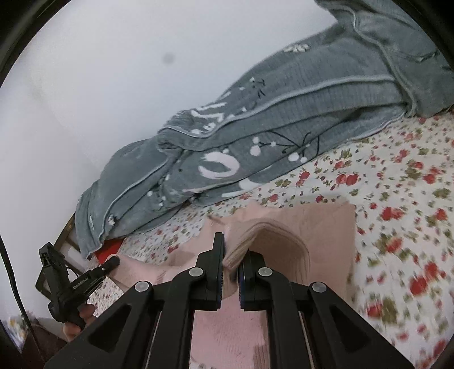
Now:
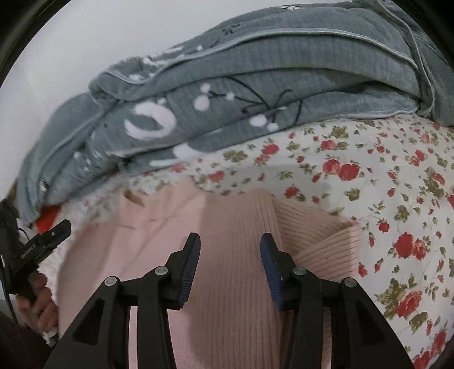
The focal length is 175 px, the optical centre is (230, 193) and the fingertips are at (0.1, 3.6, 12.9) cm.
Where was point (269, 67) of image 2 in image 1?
[293, 121]
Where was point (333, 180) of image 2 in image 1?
[342, 186]
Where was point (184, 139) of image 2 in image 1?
[246, 176]
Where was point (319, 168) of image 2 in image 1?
[334, 181]
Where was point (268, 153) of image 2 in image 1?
[303, 177]
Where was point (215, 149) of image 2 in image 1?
[269, 180]
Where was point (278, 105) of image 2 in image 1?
[304, 144]
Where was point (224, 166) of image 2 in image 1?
[277, 191]
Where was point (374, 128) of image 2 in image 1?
[369, 144]
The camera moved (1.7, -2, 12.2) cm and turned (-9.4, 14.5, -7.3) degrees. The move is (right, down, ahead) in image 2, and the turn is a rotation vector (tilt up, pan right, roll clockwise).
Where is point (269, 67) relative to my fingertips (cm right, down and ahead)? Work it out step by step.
Same point in image 1: (293, 121)
Lens distortion: too large to triangulate
Depth by eye ≈ 16.5 cm
Right of the camera ≈ 4.6 cm
Down from the camera ≈ -14.9 cm
From the fingertips = (right, down, depth) - fingertips = (4.6, -14.9, 16.5) - (0.1, 3.6, 12.9) = (4.5, -18.5, 3.6) cm
Between the fingers? no
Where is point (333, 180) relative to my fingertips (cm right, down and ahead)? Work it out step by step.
Same point in image 1: (342, 186)
Lens distortion: too large to triangulate
Depth by eye ≈ 14.5 cm
Right of the camera ≈ 9.7 cm
Down from the camera ≈ -1.2 cm
From the fingertips = (right, down, depth) - fingertips = (9.7, -1.2, 14.5) - (0.1, 3.6, 12.9) = (9.6, -4.8, 1.6) cm
Between the fingers? no
